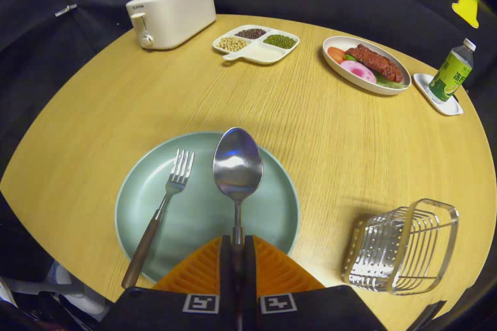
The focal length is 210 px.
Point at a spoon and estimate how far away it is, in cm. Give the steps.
Location: (238, 164)
Opposite edges: (217, 186), (258, 186)
Apparent span = 258 - 217 = 41 px
Physical span: about 3.3 cm
Distance = focal length * physical span / apparent span = 210 * 3.3 / 41 = 16.9 cm
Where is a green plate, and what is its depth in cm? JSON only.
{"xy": [267, 219], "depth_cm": 22.3}
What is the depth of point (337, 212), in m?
0.23
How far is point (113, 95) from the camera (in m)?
0.36
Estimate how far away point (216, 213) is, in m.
0.23
